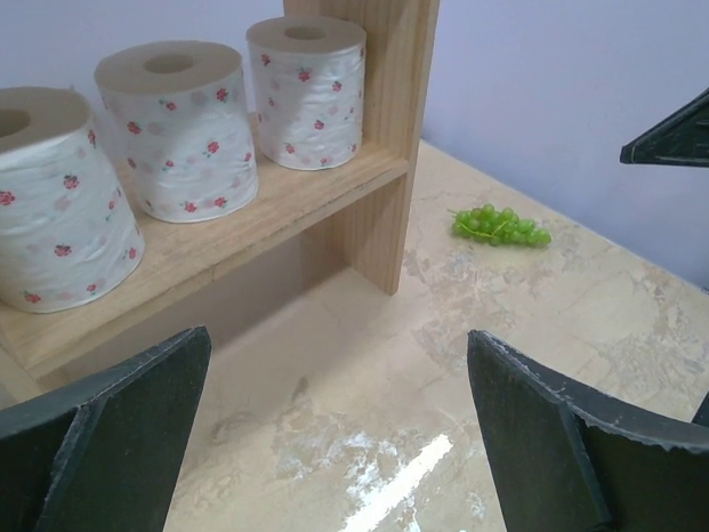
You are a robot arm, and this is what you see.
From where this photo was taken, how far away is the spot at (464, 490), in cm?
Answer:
44 cm
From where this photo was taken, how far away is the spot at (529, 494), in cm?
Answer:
10 cm
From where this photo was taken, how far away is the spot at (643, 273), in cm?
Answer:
67 cm
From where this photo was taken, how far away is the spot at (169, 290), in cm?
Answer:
33 cm
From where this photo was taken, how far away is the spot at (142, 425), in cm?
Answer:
10 cm
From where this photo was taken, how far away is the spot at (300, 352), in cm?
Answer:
55 cm
